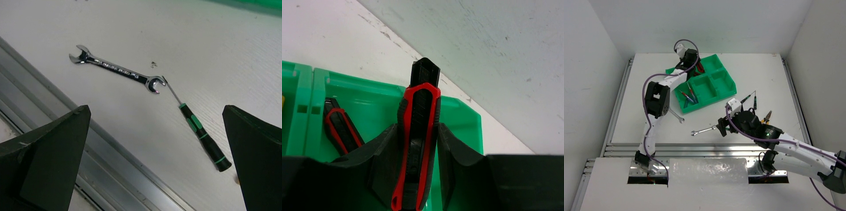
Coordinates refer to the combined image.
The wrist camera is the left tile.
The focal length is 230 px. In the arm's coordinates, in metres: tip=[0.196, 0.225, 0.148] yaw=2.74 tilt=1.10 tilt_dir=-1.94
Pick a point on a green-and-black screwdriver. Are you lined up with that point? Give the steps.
Green-and-black screwdriver: pixel (202, 136)
Going straight down, the gripper lands at: (165, 123)
Gap right in the picture ≈ 0.047 m
Gap up in the picture ≈ -0.017 m
Picture right, in the arm's axes = (cos(yaw), sin(yaw)) = (cos(2.74), sin(2.74)) = (-0.920, 0.391)
Picture up, in the arm's axes = (-sin(yaw), cos(yaw)) = (-0.391, -0.920)
Move = gap right · picture right + gap up · picture up = 0.047 · (-0.920, 0.391) + (-0.017) · (-0.391, -0.920) = (-0.037, 0.034) m
New position = tip + move = (0.196, 0.225) + (-0.037, 0.034) = (0.159, 0.259) m
Distance to move = √((-0.037)² + 0.034²) = 0.050 m
Lined up (within 0.02 m)? 0.050 ≥ 0.02, so no
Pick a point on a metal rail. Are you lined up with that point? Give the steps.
Metal rail: pixel (42, 85)
Going straight down, the gripper lands at: (165, 123)
Gap right in the picture ≈ -0.182 m
Gap up in the picture ≈ 0.056 m
Picture right, in the arm's axes = (cos(yaw), sin(yaw)) = (cos(2.74), sin(2.74)) = (-0.920, 0.391)
Picture up, in the arm's axes = (-sin(yaw), cos(yaw)) = (-0.391, -0.920)
Move = gap right · picture right + gap up · picture up = -0.182 · (-0.920, 0.391) + 0.056 · (-0.391, -0.920) = (0.146, -0.123) m
New position = tip + move = (0.196, 0.225) + (0.146, -0.123) = (0.342, 0.102) m
Distance to move = √(0.146² + (-0.123)²) = 0.191 m
Lined up (within 0.02 m)? 0.191 ≥ 0.02, so no
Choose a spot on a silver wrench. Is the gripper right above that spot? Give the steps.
Silver wrench: pixel (115, 69)
Going straight down, the gripper lands at: (165, 123)
Gap right in the picture ≈ -0.071 m
Gap up in the picture ≈ 0.077 m
Picture right, in the arm's axes = (cos(yaw), sin(yaw)) = (cos(2.74), sin(2.74)) = (-0.920, 0.391)
Picture up, in the arm's axes = (-sin(yaw), cos(yaw)) = (-0.391, -0.920)
Move = gap right · picture right + gap up · picture up = -0.071 · (-0.920, 0.391) + 0.077 · (-0.391, -0.920) = (0.035, -0.099) m
New position = tip + move = (0.196, 0.225) + (0.035, -0.099) = (0.231, 0.126) m
Distance to move = √(0.035² + (-0.099)²) = 0.105 m
Lined up (within 0.02 m)? 0.105 ≥ 0.02, so no
